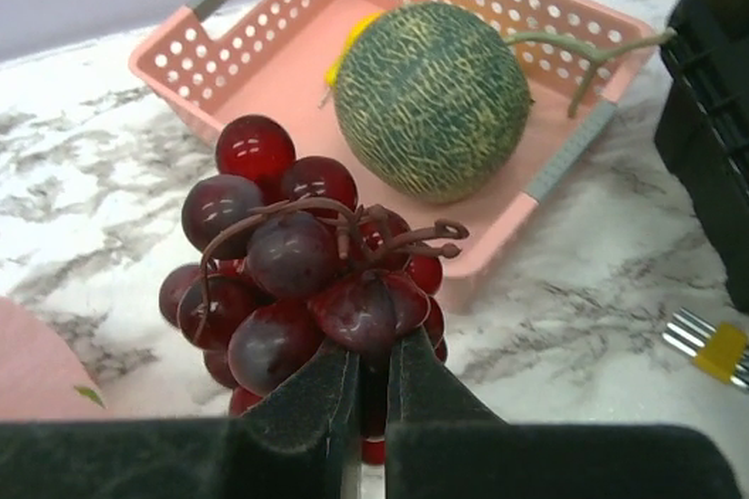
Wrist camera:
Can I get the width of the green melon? ~11.1 centimetres.
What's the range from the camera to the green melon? ~29.8 centimetres.
